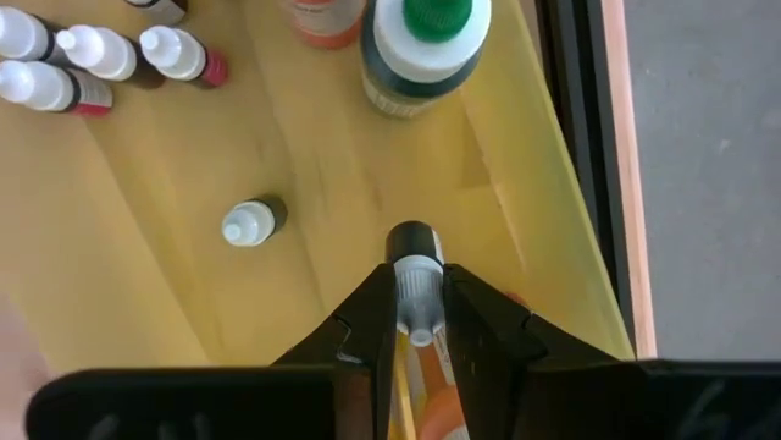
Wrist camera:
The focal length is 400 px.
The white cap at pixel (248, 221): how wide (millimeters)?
21 mm
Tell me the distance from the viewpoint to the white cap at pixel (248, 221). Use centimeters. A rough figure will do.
15 cm
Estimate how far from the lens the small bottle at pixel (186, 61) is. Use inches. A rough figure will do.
6 in
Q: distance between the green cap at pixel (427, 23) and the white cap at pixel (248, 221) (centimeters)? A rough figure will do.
10 cm
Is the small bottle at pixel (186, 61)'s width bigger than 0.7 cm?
Yes
